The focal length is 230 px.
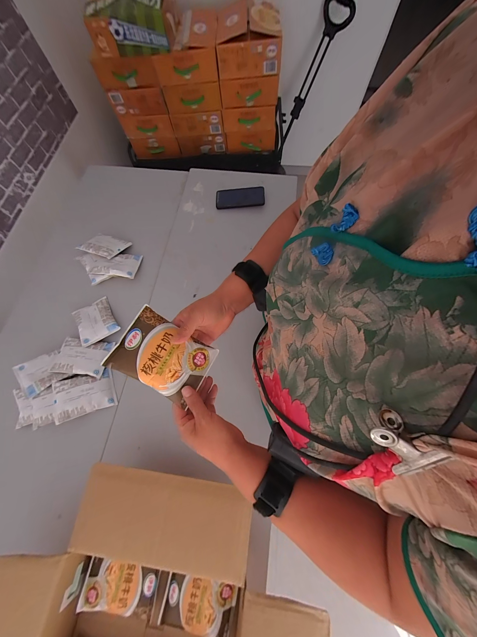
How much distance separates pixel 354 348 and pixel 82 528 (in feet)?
1.75

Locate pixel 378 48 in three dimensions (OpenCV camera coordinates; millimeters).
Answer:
(864, -1667, 1402)

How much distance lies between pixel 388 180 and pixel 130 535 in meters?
0.59

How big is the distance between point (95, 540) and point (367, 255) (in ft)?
1.90

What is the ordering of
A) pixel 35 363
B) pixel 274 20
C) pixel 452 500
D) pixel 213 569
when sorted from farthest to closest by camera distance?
1. pixel 274 20
2. pixel 35 363
3. pixel 213 569
4. pixel 452 500

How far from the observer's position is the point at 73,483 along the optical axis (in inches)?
20.48

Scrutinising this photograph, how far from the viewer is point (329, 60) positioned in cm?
110.9

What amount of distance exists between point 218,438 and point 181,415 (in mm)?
64

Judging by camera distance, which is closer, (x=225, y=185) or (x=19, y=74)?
(x=225, y=185)

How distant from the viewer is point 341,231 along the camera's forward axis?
209mm

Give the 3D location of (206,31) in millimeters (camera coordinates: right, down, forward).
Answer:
(-130, -1150, 908)

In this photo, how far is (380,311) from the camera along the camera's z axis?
17.5cm

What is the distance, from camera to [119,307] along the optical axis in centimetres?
65.4

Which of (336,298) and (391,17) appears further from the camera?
(391,17)

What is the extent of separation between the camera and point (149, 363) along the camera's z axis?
31.4 cm

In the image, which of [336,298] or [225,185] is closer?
[336,298]

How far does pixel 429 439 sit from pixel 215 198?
83.9 cm

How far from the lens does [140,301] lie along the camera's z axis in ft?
2.18

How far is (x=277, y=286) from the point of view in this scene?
278 millimetres

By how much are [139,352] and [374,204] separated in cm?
31.2

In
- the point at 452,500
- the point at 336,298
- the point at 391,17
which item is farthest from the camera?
the point at 391,17

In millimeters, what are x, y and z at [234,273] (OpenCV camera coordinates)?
(-7, -76, 382)

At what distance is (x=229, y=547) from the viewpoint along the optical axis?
1.218ft
